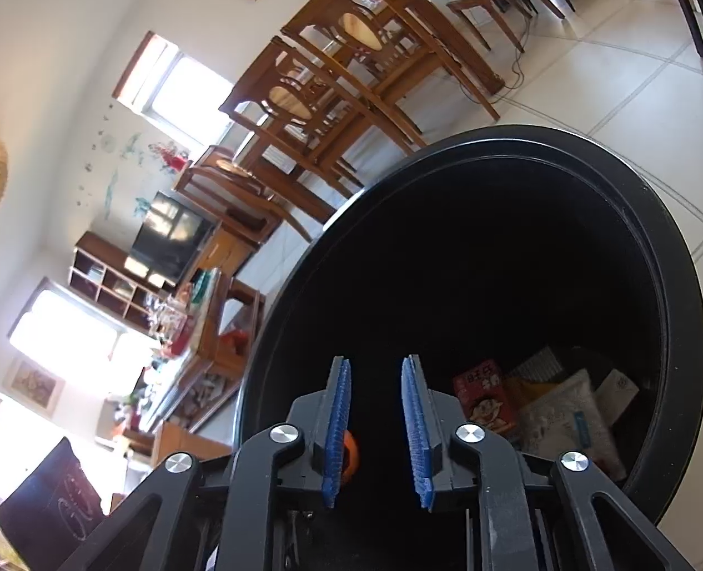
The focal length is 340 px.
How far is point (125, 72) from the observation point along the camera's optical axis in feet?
7.754

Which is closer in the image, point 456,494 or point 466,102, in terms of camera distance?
point 456,494

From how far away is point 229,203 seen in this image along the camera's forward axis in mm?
3183

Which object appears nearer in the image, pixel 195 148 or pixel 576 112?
pixel 576 112

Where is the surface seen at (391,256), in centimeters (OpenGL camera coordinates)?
(2.8, 2.0, -24.0)

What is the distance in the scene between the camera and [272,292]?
7.897ft

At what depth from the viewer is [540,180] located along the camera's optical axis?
14.7 cm

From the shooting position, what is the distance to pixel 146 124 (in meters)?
2.762

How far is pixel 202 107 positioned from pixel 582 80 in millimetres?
3180

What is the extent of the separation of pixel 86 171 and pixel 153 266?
1.443 meters

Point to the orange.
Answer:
(350, 461)

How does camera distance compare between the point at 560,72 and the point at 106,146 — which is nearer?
the point at 560,72

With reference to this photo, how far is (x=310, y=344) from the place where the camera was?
253 mm

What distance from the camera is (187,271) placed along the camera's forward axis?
135.73 inches

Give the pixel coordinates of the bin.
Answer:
(687,270)

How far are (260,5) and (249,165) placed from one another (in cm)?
195.3

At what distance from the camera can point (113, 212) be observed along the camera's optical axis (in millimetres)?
3282

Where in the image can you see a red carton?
(483, 404)

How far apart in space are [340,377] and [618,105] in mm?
1396

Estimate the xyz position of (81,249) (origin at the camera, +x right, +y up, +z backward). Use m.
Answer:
(-3.267, 0.430, -3.166)
